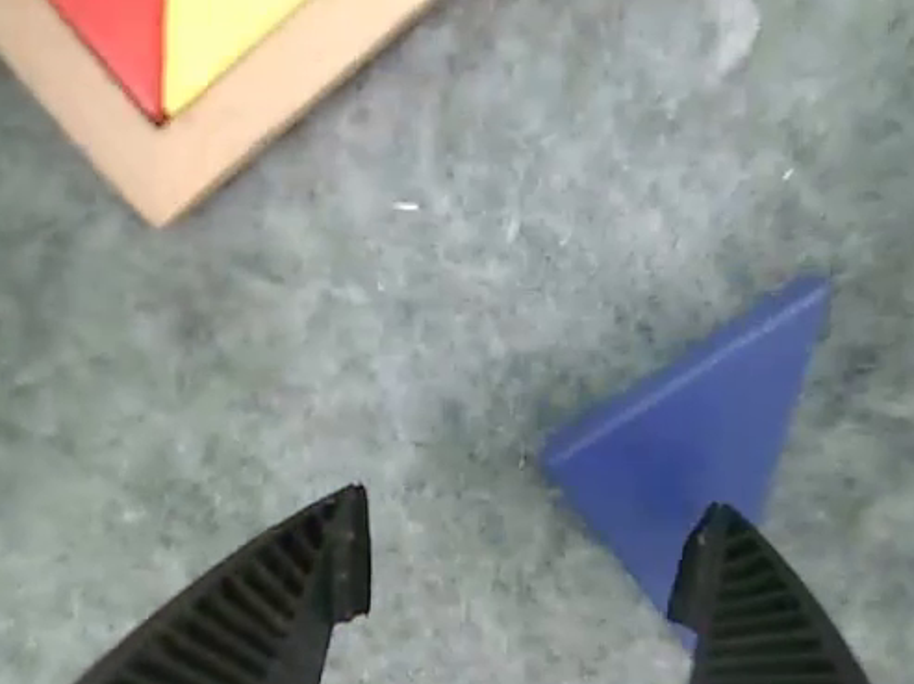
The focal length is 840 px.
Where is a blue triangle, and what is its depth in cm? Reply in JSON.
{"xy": [694, 438], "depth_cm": 13.8}
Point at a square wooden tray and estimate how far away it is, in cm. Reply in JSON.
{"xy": [162, 167], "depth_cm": 13.0}
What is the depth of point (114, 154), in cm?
12.9
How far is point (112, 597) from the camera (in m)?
0.158
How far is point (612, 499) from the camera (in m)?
0.142
